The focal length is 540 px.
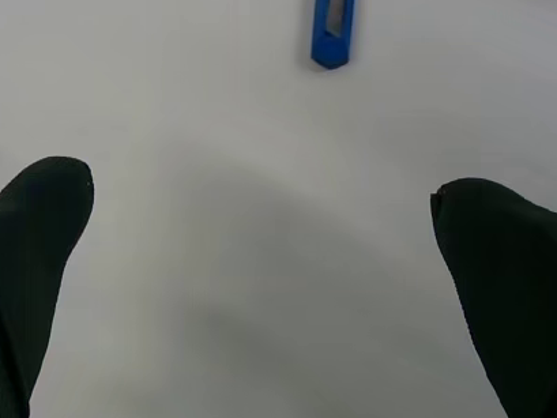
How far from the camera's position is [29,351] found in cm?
7.0

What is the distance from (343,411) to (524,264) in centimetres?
5.3

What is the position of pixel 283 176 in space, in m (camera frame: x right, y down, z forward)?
(0.001, -0.009, 0.154)

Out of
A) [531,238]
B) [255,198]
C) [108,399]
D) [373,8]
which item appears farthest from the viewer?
[373,8]

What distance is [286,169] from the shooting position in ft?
0.513

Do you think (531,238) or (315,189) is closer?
(531,238)

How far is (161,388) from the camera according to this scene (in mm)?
112

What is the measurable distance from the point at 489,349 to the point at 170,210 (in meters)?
0.085

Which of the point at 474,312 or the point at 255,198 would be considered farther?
the point at 255,198

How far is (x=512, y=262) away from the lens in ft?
0.268

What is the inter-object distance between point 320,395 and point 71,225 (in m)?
0.063

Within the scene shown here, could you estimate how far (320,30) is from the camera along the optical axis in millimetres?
192

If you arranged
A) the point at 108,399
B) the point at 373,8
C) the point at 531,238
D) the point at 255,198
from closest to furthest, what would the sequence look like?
the point at 531,238
the point at 108,399
the point at 255,198
the point at 373,8

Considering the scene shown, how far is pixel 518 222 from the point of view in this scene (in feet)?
0.269

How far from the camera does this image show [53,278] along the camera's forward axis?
0.082 metres

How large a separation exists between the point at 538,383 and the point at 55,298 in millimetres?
70

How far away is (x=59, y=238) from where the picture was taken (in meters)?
0.086

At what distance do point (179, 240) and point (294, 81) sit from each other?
0.074 m

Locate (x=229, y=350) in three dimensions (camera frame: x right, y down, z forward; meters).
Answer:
(-0.011, 0.032, 0.122)

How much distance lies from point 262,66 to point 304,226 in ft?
0.224

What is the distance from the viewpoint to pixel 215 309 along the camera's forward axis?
0.127 meters

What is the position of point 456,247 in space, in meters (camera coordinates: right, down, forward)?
(0.031, 0.007, 0.098)

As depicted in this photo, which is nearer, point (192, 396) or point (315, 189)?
point (192, 396)
